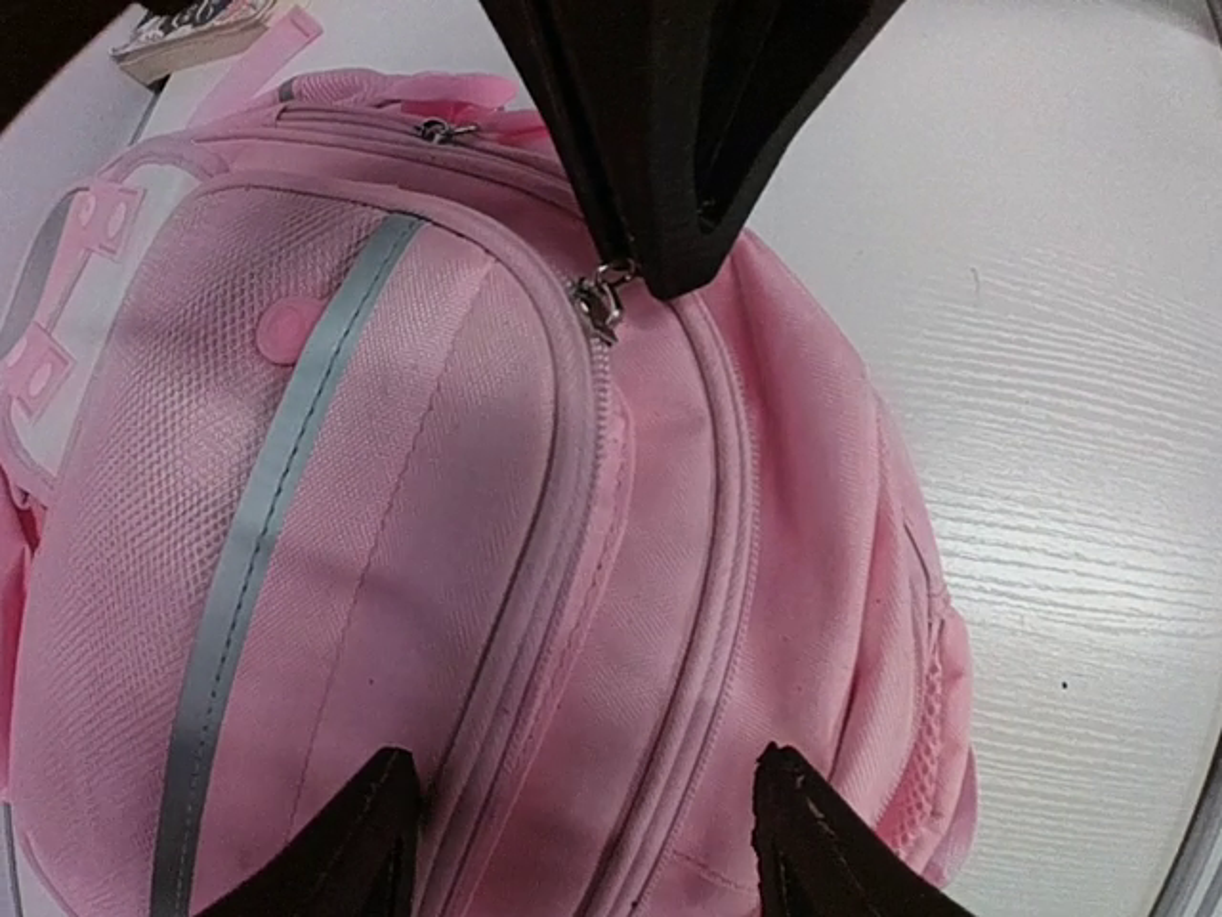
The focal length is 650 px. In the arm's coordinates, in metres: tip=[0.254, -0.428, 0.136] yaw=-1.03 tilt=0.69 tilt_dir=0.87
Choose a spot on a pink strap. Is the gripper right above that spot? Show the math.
Pink strap: at (294, 29)
Spot straight below the gripper: (628, 741)
Error right in the image ≈ -0.228 m
Error up in the image ≈ 0.360 m
Image right, in the arm's axes = (cos(yaw), sin(yaw)) = (cos(-1.03), sin(-1.03)) = (0.515, -0.857)
Image up, in the arm's axes = (-sin(yaw), cos(yaw)) = (0.857, 0.515)
Move = error right · image right + error up · image up = -0.228 · (0.515, -0.857) + 0.360 · (0.857, 0.515) = (0.191, 0.381) m
Goal = tip + move = (0.254, -0.428) + (0.191, 0.381) = (0.445, -0.047) m
Length of the move = √(0.191² + 0.381²) = 0.426 m
Lined up (within 0.02 m)? 0.426 ≥ 0.02, so no
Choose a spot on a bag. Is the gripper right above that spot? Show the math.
Bag: at (358, 495)
Spot straight below the gripper: (628, 741)
Error right in the image ≈ -0.045 m
Error up in the image ≈ 0.046 m
Image right, in the arm's axes = (cos(yaw), sin(yaw)) = (cos(-1.03), sin(-1.03)) = (0.515, -0.857)
Image up, in the arm's axes = (-sin(yaw), cos(yaw)) = (0.857, 0.515)
Move = error right · image right + error up · image up = -0.045 · (0.515, -0.857) + 0.046 · (0.857, 0.515) = (0.016, 0.062) m
Goal = tip + move = (0.254, -0.428) + (0.016, 0.062) = (0.270, -0.366) m
Length of the move = √(0.016² + 0.062²) = 0.064 m
Lined up (within 0.02 m)? 0.064 ≥ 0.02, so no
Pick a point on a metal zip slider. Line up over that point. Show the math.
Metal zip slider: at (596, 297)
Spot straight below the gripper: (628, 741)
Error right in the image ≈ -0.001 m
Error up in the image ≈ 0.081 m
Image right, in the arm's axes = (cos(yaw), sin(yaw)) = (cos(-1.03), sin(-1.03)) = (0.515, -0.857)
Image up, in the arm's axes = (-sin(yaw), cos(yaw)) = (0.857, 0.515)
Move = error right · image right + error up · image up = -0.001 · (0.515, -0.857) + 0.081 · (0.857, 0.515) = (0.069, 0.043) m
Goal = tip + move = (0.254, -0.428) + (0.069, 0.043) = (0.323, -0.385) m
Length of the move = √(0.069² + 0.043²) = 0.081 m
Already lined up (within 0.02 m)? 0.081 ≥ 0.02, so no
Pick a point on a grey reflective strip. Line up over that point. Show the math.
Grey reflective strip: at (264, 501)
Spot straight below the gripper: (628, 741)
Error right in the image ≈ -0.065 m
Error up in the image ≈ 0.045 m
Image right, in the arm's axes = (cos(yaw), sin(yaw)) = (cos(-1.03), sin(-1.03)) = (0.515, -0.857)
Image up, in the arm's axes = (-sin(yaw), cos(yaw)) = (0.857, 0.515)
Move = error right · image right + error up · image up = -0.065 · (0.515, -0.857) + 0.045 · (0.857, 0.515) = (0.005, 0.079) m
Goal = tip + move = (0.254, -0.428) + (0.005, 0.079) = (0.259, -0.349) m
Length of the move = √(0.005² + 0.079²) = 0.079 m
Already lined up (within 0.02 m)? 0.079 ≥ 0.02, so no
